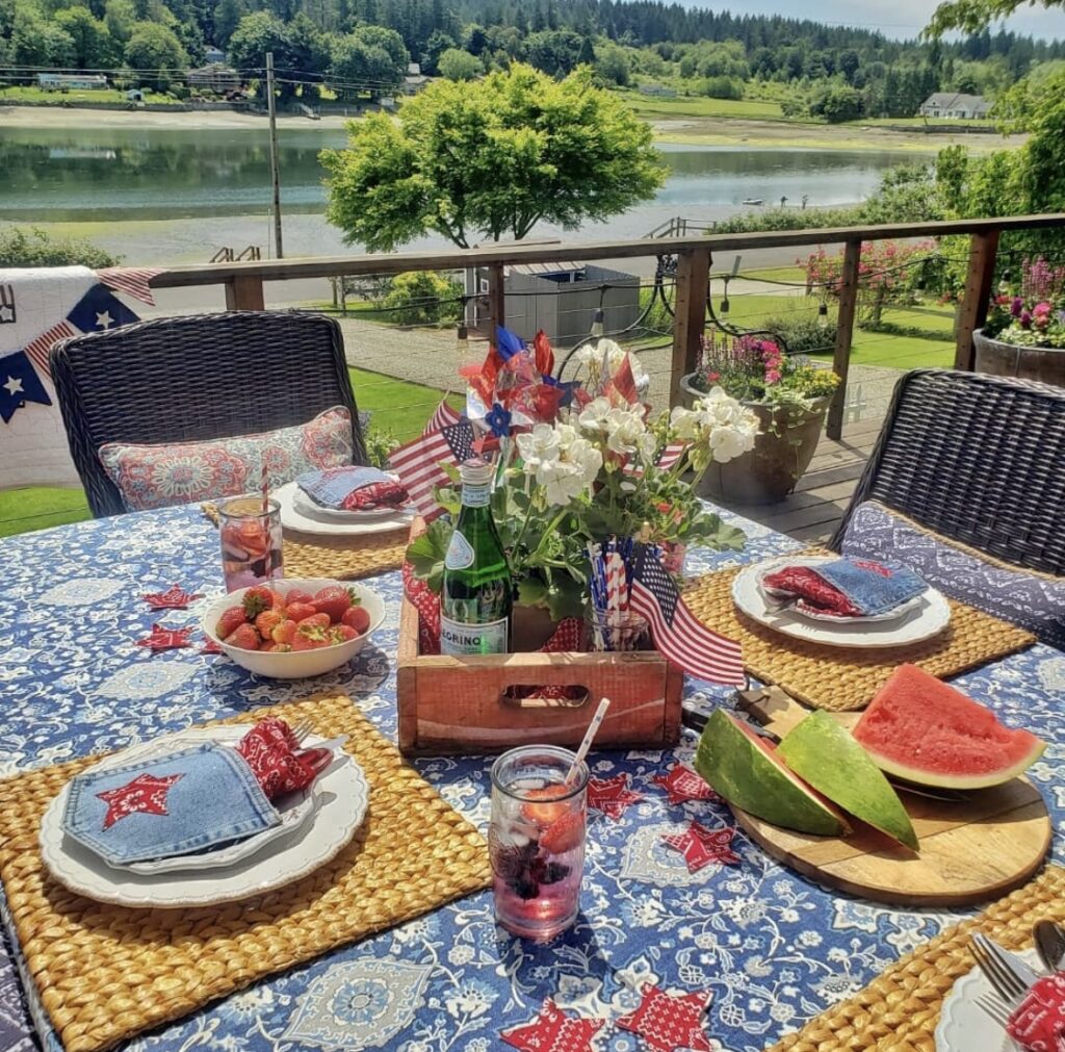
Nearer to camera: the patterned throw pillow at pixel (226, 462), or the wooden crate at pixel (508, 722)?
The wooden crate.
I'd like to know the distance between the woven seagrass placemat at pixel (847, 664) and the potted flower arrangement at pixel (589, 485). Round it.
0.5 m.
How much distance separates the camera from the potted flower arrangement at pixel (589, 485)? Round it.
1.4 m.
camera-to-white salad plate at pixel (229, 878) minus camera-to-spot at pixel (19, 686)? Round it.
-0.3 m.
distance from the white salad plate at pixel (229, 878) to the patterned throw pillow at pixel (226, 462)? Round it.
1.2 m.
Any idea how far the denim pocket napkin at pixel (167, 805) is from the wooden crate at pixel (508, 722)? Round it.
0.4 m.
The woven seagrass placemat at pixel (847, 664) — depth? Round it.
1.7 m.
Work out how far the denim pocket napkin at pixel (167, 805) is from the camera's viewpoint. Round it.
1.3 m.
